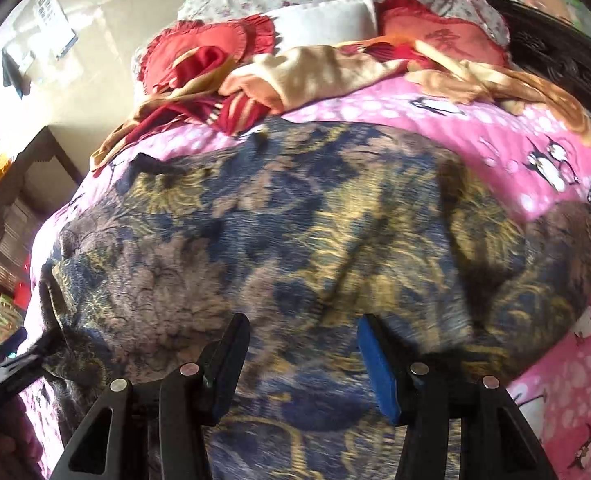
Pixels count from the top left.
Q1. Tell me how far into the scene the surface at 295,156 sits, measured from the camera. Measure in centimeters. Number only.
A1. 16.2

Q2. Give me the depth of the crumpled red-and-tan cloth located at 297,75. Measure in centimeters. Number only.
A2. 21.7

Q3. Now find how far the surface at 384,449 is from the crumpled red-and-tan cloth located at 297,75. Measure in centimeters. Number only.
A3. 30.0

Q4. Is the gap between the camera and the surface at 297,157 smaller than 10 cm?
A4. nope

Q5. Find the depth of the surface at 384,449. Measure in centimeters. Number only.
A5. 8.2

Q6. how far apart the surface at 463,113 and the surface at 219,111
Measure in centimeters. Number only.
A6. 24.7

